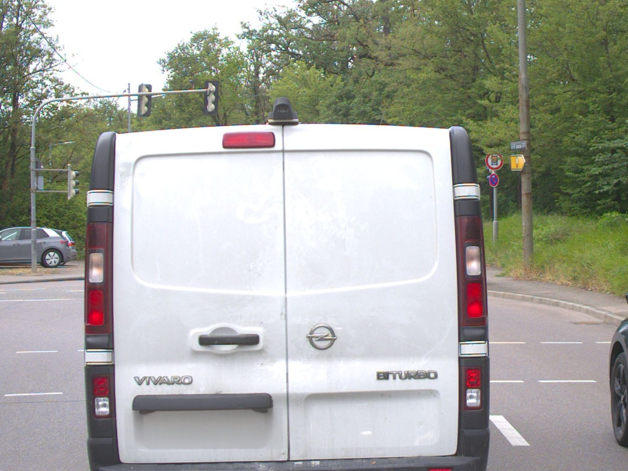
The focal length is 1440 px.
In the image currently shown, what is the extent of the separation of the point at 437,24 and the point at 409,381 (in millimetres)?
58822

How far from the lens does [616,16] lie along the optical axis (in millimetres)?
38772

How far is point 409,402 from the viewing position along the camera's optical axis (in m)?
6.08

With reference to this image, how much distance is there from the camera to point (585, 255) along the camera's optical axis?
28.4 metres

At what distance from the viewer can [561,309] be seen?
23.6 metres

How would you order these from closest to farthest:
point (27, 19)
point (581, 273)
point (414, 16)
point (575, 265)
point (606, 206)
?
point (581, 273)
point (575, 265)
point (606, 206)
point (27, 19)
point (414, 16)

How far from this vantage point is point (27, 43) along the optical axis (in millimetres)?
64045

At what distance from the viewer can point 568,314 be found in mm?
22608

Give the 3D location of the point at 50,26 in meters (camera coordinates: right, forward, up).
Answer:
(-11.97, 65.51, 9.44)

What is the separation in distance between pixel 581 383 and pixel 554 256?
1901 centimetres

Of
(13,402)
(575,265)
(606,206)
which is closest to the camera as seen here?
(13,402)

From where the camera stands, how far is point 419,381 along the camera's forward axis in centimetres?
611

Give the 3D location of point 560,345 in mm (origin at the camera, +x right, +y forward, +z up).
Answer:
(2969, 17204, -1316)

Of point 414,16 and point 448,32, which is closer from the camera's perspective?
point 448,32

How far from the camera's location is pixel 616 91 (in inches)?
1527

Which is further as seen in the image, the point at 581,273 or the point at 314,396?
the point at 581,273

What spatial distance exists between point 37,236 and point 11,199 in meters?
14.0

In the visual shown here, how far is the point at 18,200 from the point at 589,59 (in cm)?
3288

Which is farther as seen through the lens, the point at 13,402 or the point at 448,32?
the point at 448,32

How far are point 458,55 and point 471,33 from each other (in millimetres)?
1853

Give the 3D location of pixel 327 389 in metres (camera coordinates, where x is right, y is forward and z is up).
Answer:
(0.06, 6.08, -0.65)

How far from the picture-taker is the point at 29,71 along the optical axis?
206 ft

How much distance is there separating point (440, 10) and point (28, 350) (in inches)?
2130
